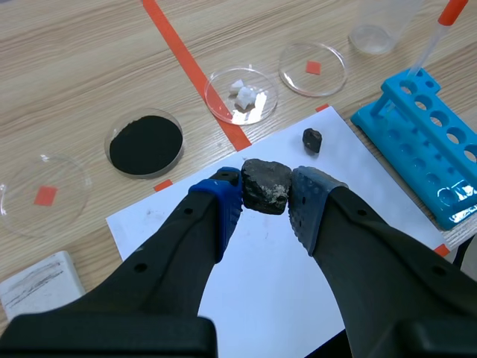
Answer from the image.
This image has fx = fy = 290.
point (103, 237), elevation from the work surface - 0.0 cm
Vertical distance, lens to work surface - 29.9 cm
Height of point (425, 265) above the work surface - 22.5 cm
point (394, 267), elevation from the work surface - 21.9 cm
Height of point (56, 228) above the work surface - 0.0 cm
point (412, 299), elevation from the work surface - 22.3 cm
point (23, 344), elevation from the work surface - 24.5 cm
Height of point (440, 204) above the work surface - 1.6 cm
